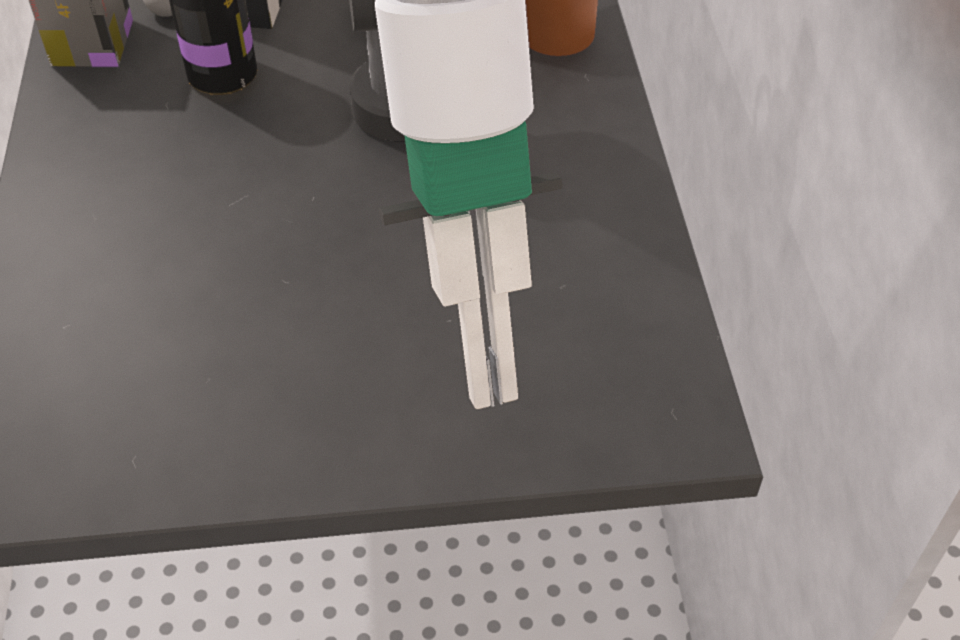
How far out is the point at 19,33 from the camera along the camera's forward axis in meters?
2.11

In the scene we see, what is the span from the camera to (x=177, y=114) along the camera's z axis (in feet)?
3.59

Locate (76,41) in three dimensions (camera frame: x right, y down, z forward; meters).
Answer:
(-0.378, -0.261, 1.116)

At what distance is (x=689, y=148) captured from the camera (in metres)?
1.56

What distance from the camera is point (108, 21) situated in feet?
3.63

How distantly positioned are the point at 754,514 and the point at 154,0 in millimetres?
868

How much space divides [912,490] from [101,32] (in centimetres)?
82.0

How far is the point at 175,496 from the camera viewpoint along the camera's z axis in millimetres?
834

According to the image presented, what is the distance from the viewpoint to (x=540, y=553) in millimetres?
1867

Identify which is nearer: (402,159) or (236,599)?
(402,159)

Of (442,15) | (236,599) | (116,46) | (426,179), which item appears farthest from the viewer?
(236,599)

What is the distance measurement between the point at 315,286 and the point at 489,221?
0.41 m

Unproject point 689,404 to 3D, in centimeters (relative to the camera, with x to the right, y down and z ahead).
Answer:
(15.6, 6.3, 88.6)

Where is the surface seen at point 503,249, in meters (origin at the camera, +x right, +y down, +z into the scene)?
(0.011, -0.034, 0.583)

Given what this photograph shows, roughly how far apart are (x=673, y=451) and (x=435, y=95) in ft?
1.38

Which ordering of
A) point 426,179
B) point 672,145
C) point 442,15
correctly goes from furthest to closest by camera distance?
1. point 672,145
2. point 426,179
3. point 442,15

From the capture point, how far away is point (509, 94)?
20.82 inches

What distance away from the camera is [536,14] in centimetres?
112.4

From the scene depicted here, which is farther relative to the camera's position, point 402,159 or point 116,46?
point 116,46

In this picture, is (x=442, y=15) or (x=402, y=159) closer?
(x=442, y=15)

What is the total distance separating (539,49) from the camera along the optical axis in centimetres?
115.1

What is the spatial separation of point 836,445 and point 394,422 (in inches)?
18.24

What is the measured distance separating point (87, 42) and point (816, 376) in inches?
29.97
